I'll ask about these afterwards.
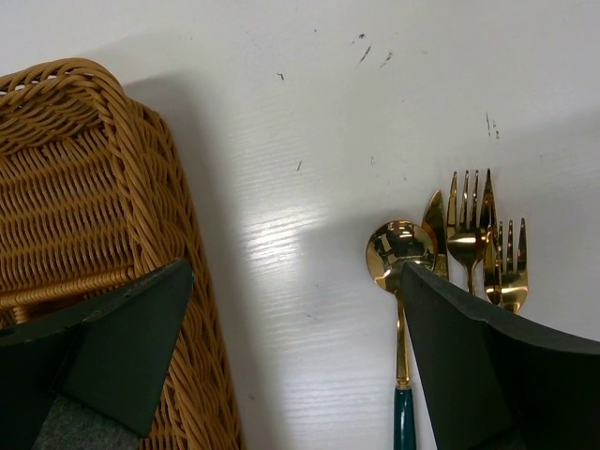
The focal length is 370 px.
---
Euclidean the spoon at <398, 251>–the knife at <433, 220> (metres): 0.037
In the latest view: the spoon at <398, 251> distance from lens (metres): 0.199
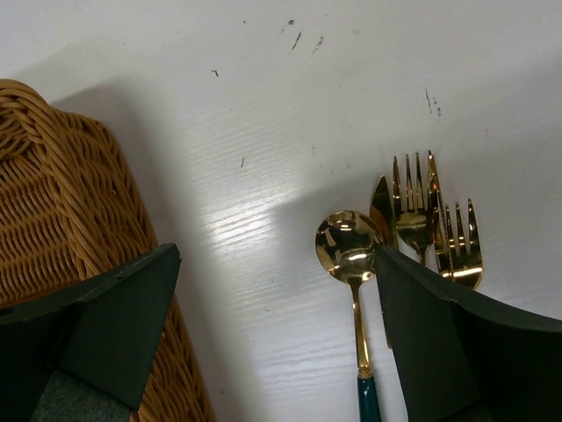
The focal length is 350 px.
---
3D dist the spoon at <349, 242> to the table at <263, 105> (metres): 0.098
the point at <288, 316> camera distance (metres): 0.224
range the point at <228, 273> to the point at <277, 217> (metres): 0.051
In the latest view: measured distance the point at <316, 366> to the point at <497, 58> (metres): 0.208
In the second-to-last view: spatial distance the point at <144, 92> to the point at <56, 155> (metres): 0.082
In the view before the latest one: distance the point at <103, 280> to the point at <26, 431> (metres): 0.146
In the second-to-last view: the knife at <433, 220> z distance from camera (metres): 0.219
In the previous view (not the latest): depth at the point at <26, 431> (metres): 0.068
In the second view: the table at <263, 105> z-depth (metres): 0.214
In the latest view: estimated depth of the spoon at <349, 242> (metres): 0.194
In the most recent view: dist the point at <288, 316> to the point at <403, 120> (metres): 0.139
